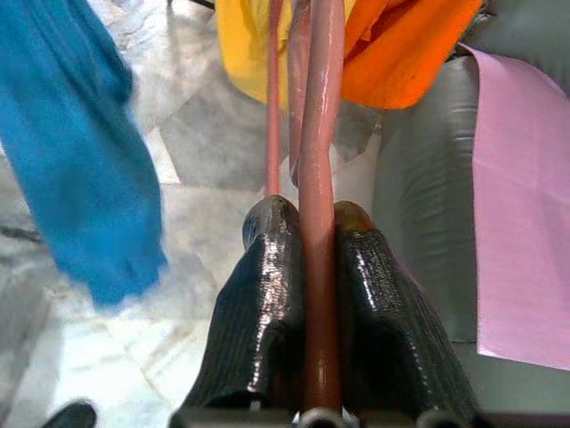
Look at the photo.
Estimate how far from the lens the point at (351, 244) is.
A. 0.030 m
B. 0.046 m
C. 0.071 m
C
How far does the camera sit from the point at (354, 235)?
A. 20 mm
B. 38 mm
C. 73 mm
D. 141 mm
C
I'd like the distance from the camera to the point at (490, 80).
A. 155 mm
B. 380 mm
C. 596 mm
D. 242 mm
C
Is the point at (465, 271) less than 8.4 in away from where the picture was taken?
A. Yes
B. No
B
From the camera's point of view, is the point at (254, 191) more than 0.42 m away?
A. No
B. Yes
B
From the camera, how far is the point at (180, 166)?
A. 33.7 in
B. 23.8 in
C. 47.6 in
A
